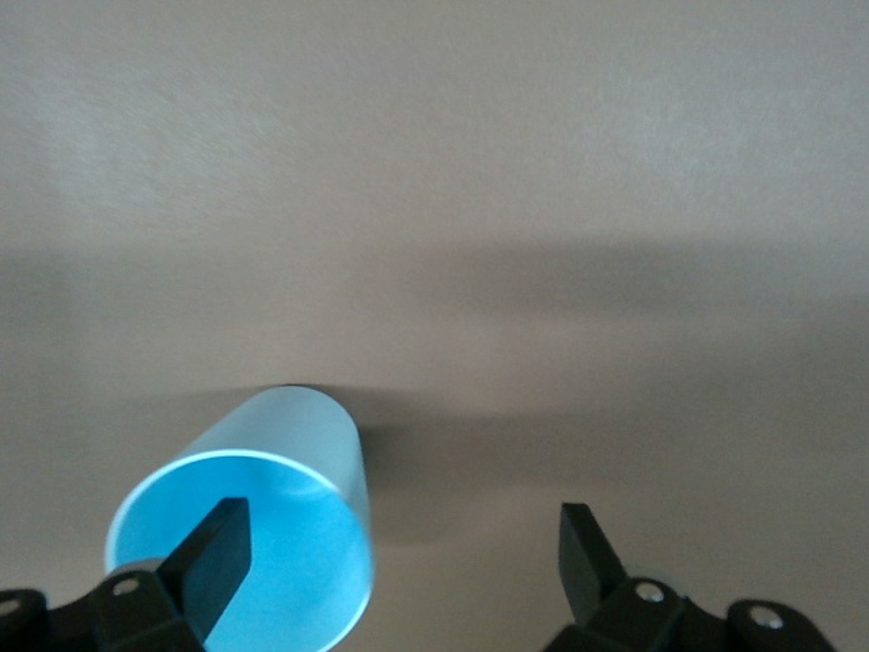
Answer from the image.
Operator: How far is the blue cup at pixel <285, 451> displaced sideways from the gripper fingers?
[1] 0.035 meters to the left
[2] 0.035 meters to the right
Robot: 1
